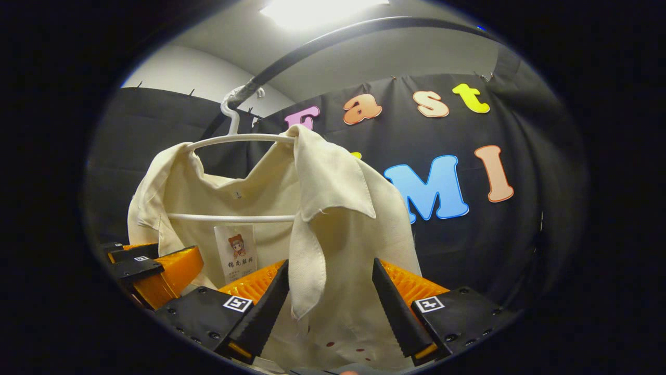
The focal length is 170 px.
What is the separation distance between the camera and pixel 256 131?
1163 mm

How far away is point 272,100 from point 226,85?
2.779 ft

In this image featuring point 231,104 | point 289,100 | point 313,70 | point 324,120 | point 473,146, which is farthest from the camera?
point 289,100

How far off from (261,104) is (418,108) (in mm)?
2221

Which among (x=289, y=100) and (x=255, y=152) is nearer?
(x=255, y=152)

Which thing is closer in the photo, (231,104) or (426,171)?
(231,104)

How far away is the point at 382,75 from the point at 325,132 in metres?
2.006

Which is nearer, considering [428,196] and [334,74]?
[428,196]

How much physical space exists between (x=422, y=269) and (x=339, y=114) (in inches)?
39.84

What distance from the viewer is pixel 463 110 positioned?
0.581 meters

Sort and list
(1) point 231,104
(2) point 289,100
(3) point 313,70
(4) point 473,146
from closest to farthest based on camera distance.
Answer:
(1) point 231,104 < (4) point 473,146 < (3) point 313,70 < (2) point 289,100

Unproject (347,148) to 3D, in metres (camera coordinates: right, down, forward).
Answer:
(0.066, -0.249, 0.825)

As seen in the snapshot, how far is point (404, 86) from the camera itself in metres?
0.742

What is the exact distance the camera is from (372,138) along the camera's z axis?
775 mm

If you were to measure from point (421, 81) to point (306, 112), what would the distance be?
31.40 inches

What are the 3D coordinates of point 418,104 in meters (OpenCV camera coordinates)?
(0.447, -0.525, 0.698)

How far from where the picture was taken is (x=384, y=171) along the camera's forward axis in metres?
0.726

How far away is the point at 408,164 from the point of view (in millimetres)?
685

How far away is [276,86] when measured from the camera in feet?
6.850

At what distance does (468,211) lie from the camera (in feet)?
1.759

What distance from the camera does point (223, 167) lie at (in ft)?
3.063

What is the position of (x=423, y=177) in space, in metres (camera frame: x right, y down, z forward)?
(0.385, -0.070, 0.648)

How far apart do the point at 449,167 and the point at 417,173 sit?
0.155 meters
